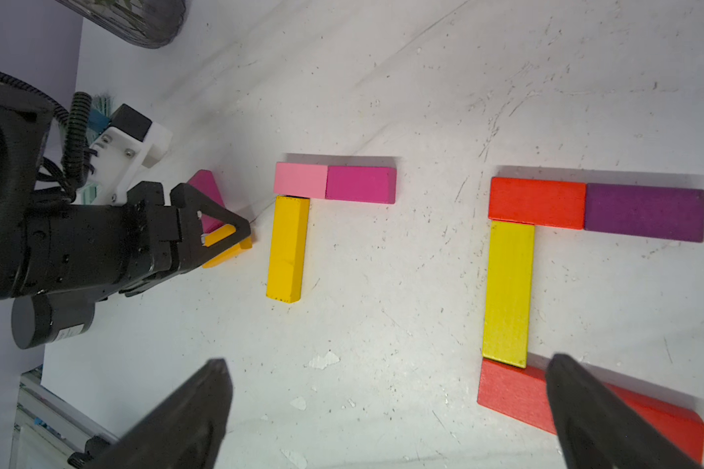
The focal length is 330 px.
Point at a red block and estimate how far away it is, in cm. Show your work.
Pixel: (538, 203)
Edges: (536, 224), (539, 180)
Size in the image = √((539 − 536)² + (224 − 180)²) = 44 px
Physical size ≈ 2.8 cm
Depth = focal length × physical size / size in the image = 330 × 2.8 / 44 = 21.0 cm
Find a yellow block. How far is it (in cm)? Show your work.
Pixel: (508, 294)
Edges: (486, 293), (531, 296)
Size in the image = √((531 − 486)² + (296 − 293)²) = 45 px
Physical size ≈ 2.9 cm
Depth = focal length × physical size / size in the image = 330 × 2.9 / 45 = 21.3 cm
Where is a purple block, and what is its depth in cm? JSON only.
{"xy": [644, 213], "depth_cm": 20.2}
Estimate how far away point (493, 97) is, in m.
0.257
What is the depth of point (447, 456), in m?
0.252
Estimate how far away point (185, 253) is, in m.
0.256
